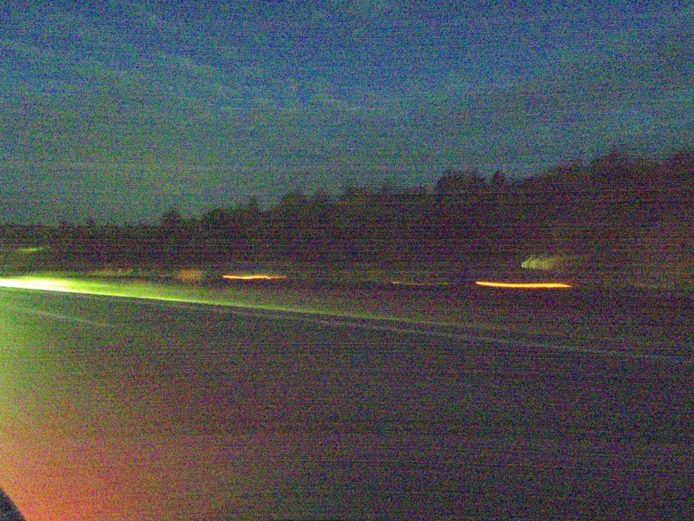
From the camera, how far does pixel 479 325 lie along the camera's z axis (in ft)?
31.6

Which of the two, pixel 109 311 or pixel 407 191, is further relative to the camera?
pixel 407 191

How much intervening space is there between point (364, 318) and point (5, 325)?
9355 millimetres

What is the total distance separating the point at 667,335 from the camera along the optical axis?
303 inches

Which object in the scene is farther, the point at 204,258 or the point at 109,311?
the point at 204,258

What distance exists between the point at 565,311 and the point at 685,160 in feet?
146

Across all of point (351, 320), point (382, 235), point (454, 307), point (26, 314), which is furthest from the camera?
point (382, 235)

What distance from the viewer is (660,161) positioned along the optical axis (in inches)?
1294

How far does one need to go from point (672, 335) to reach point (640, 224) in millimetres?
26127

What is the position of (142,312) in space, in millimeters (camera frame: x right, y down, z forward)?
(-6467, 1612, 13292)

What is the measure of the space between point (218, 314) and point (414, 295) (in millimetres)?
5792

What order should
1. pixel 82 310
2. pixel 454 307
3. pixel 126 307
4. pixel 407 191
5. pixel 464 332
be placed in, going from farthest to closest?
pixel 407 191, pixel 126 307, pixel 82 310, pixel 454 307, pixel 464 332

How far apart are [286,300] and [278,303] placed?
33 centimetres

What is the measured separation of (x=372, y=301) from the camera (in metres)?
11.5

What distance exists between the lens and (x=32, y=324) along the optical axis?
10769mm

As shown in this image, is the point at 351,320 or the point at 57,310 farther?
the point at 57,310

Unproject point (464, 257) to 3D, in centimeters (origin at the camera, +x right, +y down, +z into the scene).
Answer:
(986, -24, 3720)

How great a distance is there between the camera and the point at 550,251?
3289cm

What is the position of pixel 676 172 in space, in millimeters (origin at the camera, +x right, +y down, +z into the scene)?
(26713, -6974, 37025)

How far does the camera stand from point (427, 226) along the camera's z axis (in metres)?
40.2

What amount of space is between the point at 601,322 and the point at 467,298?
101 inches

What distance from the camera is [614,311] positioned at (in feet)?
27.1

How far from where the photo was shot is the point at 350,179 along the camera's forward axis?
6641 centimetres
